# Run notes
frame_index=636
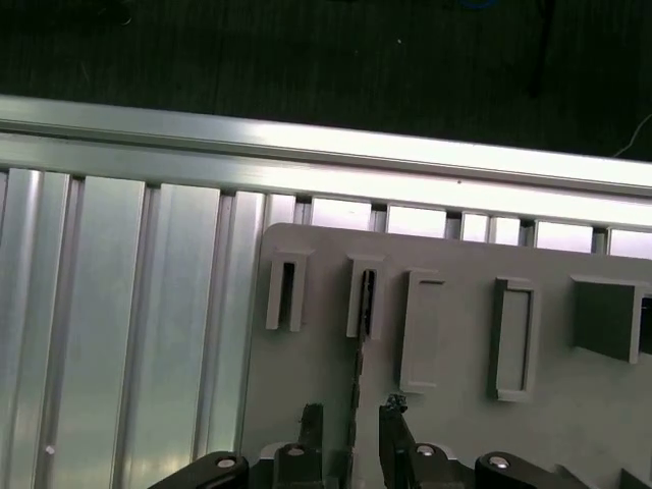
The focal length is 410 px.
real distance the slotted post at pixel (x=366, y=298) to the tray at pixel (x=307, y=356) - 0.05 m
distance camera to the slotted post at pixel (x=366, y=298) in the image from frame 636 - 0.18 m
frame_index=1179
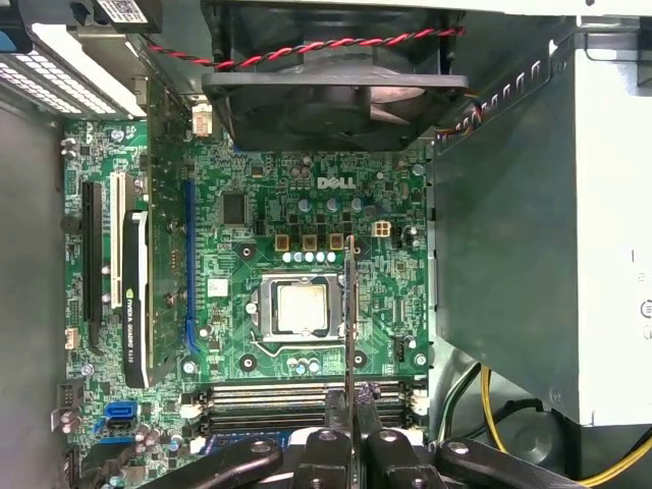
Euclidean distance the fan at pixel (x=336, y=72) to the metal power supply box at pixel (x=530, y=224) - 0.10 m
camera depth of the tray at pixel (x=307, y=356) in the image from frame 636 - 0.20 m
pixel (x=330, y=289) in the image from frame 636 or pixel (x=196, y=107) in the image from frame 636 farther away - pixel (x=196, y=107) in the image from frame 636
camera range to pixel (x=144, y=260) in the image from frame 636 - 0.21 m
